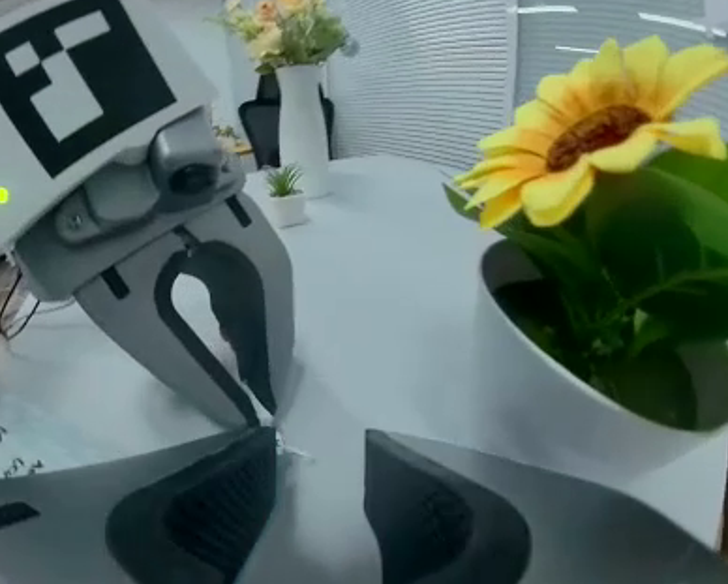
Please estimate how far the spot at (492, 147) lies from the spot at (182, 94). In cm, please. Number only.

12.8

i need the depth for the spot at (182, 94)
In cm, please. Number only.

8.9

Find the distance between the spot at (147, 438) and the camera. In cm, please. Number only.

12.7

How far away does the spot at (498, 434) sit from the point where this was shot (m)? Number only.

0.091

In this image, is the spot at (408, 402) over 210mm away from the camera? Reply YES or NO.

NO

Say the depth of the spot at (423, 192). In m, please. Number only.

0.536

